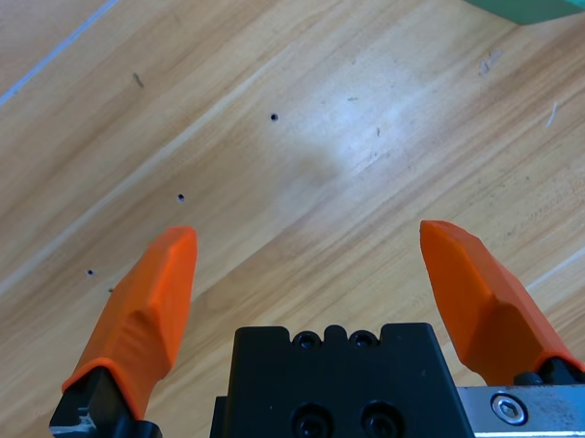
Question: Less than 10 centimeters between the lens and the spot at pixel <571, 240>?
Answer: No

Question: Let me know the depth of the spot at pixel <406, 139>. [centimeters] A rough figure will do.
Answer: 22 centimeters

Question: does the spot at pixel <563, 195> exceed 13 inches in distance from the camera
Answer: No

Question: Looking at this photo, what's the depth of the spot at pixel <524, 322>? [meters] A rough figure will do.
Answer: 0.09 meters

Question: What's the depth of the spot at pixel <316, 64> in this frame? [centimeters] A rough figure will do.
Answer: 20 centimeters

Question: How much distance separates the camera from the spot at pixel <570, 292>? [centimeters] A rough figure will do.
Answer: 27 centimeters

